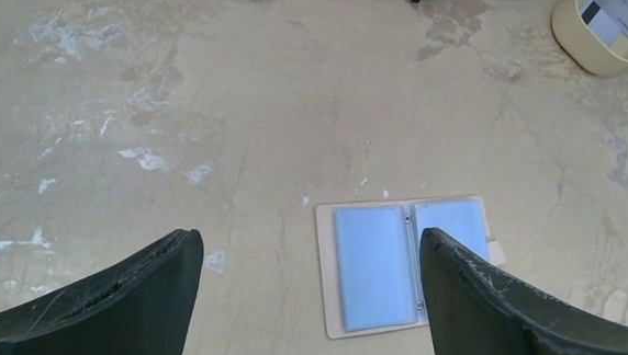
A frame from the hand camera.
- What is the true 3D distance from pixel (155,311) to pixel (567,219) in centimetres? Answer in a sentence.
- The distance is about 43.9 centimetres.
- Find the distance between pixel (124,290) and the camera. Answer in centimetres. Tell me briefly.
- 9.5 centimetres, roughly.
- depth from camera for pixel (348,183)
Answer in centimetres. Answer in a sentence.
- It's 40.0 centimetres away.
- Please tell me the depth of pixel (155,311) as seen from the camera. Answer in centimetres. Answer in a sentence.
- I'd say 11.1 centimetres.
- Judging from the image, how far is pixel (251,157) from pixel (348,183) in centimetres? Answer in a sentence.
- My estimate is 8.4 centimetres.
